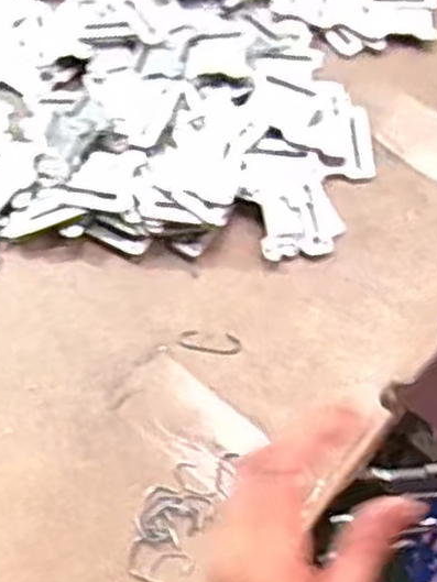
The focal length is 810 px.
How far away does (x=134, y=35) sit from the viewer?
0.562 metres

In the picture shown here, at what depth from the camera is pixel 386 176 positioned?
0.538m

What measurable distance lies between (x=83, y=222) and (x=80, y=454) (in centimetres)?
14.5

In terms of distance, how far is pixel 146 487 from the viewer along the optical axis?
0.459 meters

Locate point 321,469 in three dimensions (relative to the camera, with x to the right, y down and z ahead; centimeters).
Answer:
(6.0, 10.3, 46.3)

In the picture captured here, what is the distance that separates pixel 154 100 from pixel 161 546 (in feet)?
0.902

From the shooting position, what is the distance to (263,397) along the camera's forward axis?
0.479 m

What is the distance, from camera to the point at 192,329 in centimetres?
49.9

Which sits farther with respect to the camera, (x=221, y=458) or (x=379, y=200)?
(x=379, y=200)

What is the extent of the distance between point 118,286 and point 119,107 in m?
0.115

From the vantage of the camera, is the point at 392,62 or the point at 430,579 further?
the point at 430,579

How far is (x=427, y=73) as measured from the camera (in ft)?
1.904

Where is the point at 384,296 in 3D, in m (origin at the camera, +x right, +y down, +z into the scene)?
(0.104, 0.004, 0.508)

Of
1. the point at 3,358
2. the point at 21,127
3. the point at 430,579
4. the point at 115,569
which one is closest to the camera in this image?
the point at 115,569

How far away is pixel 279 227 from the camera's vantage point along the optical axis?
0.515 metres

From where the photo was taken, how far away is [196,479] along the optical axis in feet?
1.500

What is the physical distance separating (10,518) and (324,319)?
0.221m

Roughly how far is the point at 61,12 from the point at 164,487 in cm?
33.9

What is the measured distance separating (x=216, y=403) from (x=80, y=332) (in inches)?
3.73

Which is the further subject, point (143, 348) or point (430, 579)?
point (430, 579)

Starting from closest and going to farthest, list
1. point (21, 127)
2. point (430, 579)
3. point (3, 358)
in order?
point (3, 358), point (21, 127), point (430, 579)

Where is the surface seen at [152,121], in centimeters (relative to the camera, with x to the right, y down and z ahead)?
(-4.1, -10.5, 51.7)

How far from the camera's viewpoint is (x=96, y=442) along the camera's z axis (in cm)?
47.2
